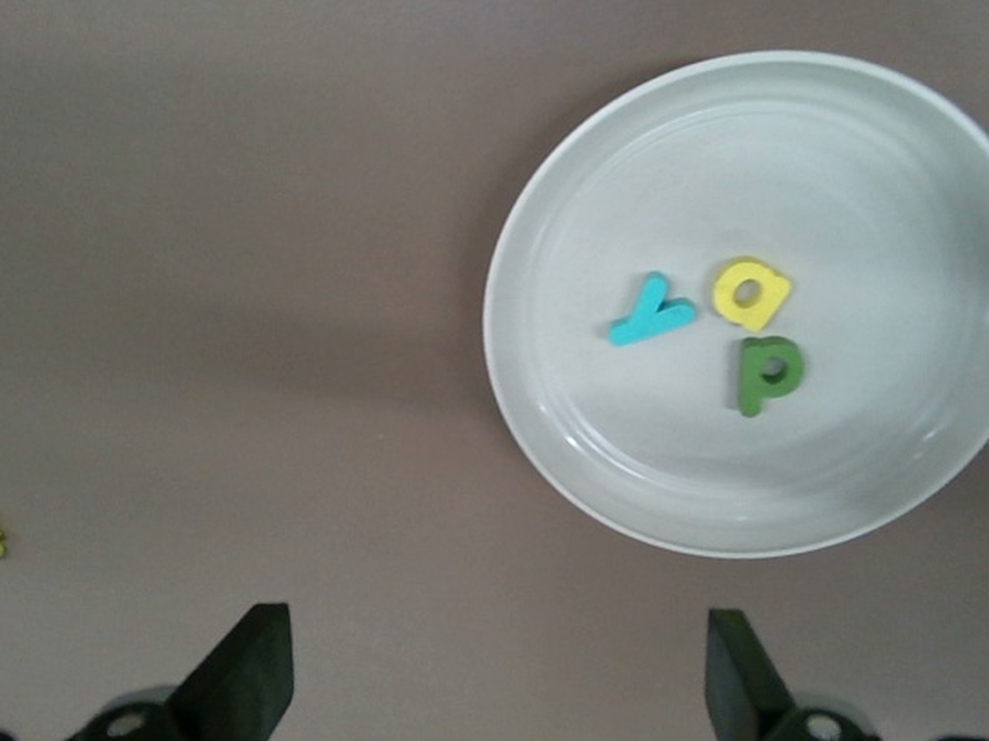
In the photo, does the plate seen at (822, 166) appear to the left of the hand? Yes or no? no
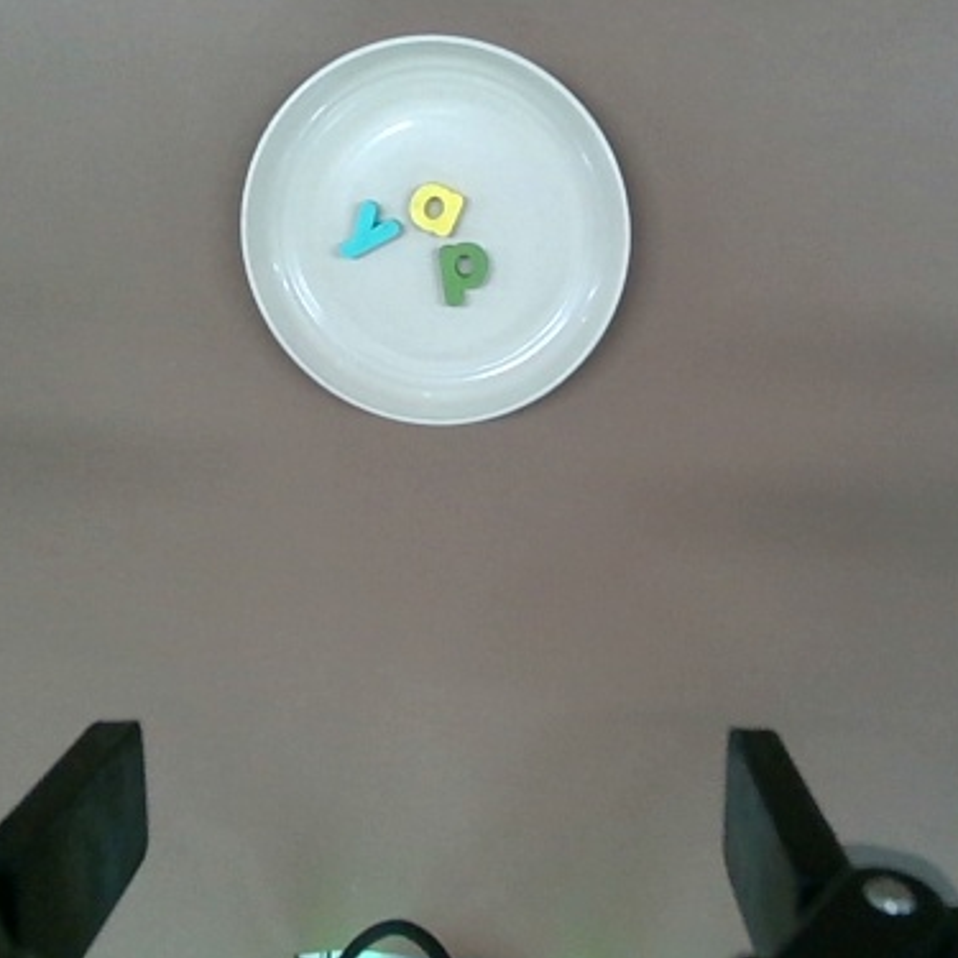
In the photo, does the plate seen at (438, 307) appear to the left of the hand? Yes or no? yes
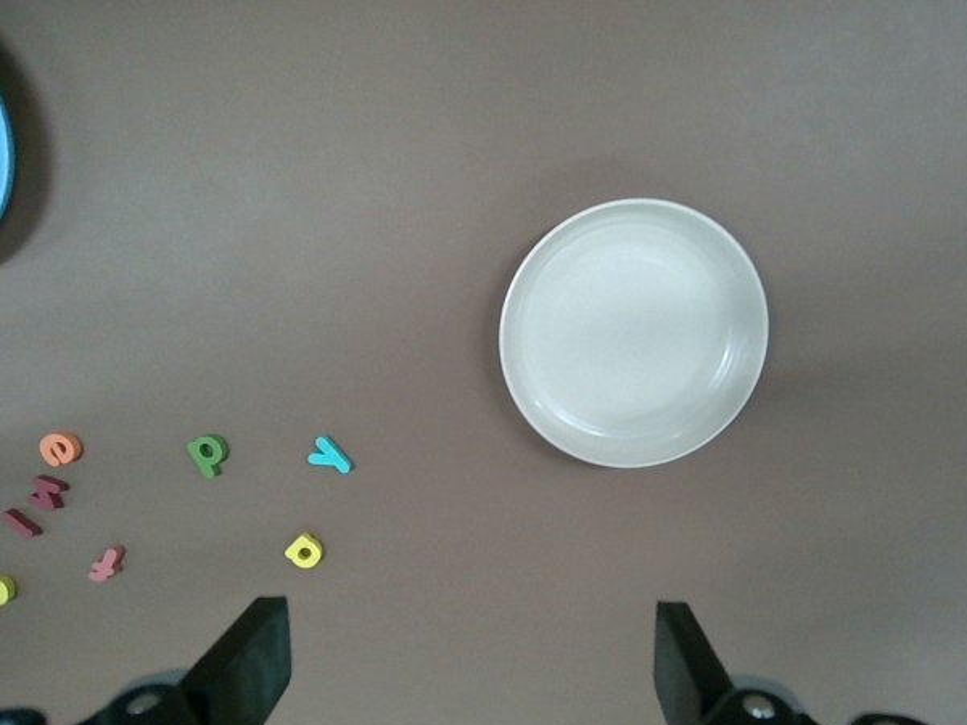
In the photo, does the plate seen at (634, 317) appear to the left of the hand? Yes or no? no
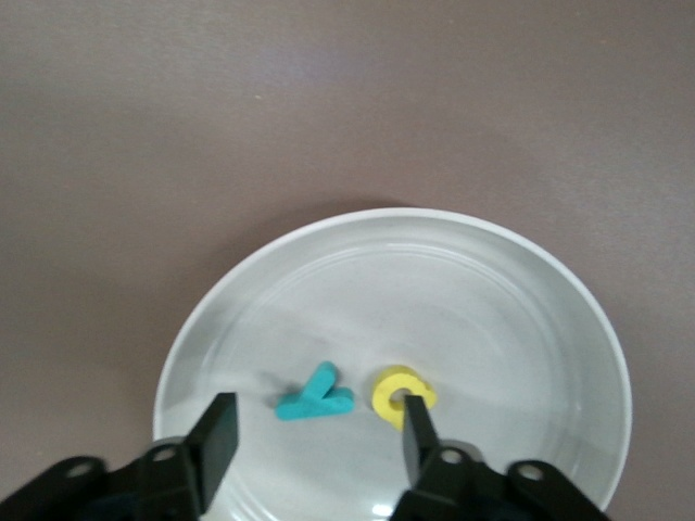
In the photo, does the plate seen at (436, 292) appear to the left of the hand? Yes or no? no
